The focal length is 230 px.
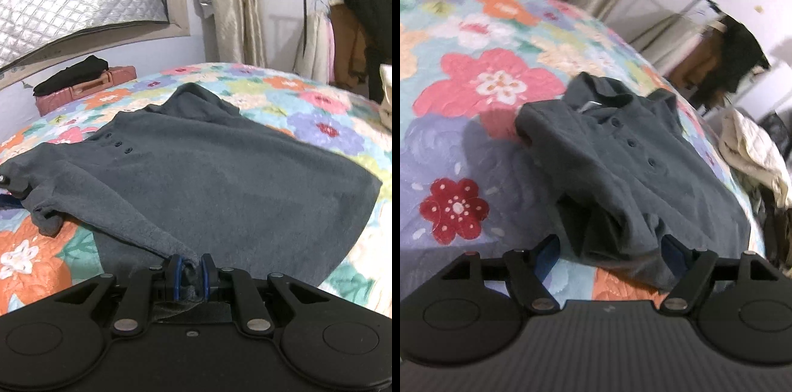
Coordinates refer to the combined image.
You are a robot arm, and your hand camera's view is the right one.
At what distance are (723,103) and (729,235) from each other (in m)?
1.027

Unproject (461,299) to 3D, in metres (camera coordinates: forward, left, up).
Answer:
(0.057, 0.044, -0.034)

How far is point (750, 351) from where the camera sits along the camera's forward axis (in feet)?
0.115

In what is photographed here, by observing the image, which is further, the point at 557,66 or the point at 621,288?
the point at 557,66

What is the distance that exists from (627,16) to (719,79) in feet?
2.517

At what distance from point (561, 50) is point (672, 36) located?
3.044 ft

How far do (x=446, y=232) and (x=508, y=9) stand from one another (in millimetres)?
455

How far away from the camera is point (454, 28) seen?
18.9cm

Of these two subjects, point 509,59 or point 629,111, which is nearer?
point 509,59

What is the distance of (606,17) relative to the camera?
111.8cm

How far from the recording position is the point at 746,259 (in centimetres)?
7.7

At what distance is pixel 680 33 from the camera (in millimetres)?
866

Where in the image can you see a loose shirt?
(620, 168)

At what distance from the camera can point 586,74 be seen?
29.7cm

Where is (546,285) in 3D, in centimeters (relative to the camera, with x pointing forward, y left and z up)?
(13.7, 3.3, -5.9)

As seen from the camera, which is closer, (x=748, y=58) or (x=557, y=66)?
(x=557, y=66)

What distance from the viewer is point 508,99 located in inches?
7.67

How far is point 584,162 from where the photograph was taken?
13.4 cm
